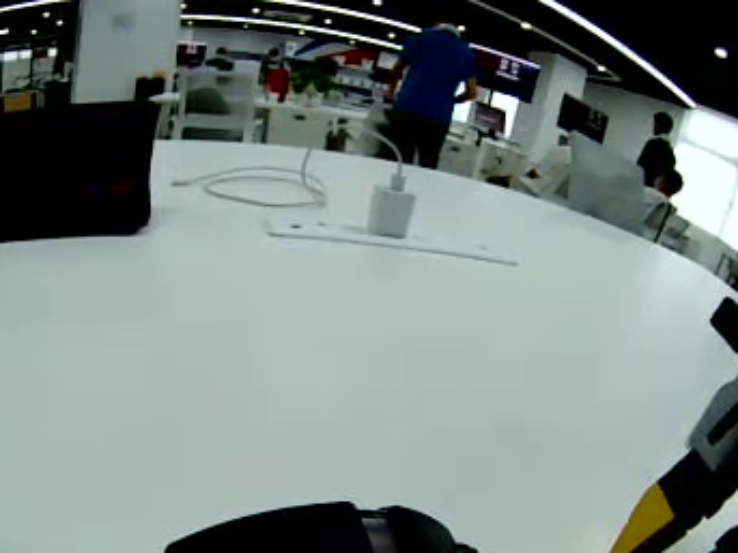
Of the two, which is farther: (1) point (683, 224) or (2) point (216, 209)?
(1) point (683, 224)

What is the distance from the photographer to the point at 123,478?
15.0 cm

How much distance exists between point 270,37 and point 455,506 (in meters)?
6.692

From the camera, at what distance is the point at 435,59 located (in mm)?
2714

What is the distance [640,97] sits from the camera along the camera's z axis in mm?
5361

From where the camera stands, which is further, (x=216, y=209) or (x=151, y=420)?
(x=216, y=209)

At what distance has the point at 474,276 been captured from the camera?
452mm

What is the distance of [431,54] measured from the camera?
106.58 inches

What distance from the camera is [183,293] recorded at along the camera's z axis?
29.6 cm

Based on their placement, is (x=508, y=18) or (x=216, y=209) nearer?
(x=216, y=209)

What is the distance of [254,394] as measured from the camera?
0.216 m

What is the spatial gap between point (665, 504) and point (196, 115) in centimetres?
296.4

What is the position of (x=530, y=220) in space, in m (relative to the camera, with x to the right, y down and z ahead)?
(0.312, -0.119, 0.853)

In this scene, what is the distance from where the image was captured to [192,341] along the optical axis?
24.7cm

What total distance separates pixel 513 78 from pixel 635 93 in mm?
3497

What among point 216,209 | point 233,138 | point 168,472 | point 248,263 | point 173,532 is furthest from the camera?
point 233,138

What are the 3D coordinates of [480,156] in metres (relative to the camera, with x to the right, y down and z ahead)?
(0.877, -0.975, 3.463)

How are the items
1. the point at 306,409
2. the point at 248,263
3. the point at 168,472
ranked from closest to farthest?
the point at 168,472, the point at 306,409, the point at 248,263

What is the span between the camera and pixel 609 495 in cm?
20.4

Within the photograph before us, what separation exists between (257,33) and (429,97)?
410.8 cm

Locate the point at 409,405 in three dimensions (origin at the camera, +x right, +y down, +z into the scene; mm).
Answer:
(22, 69, 238)

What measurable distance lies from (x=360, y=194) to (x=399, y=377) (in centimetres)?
43.9

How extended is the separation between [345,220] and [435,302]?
19.4 cm
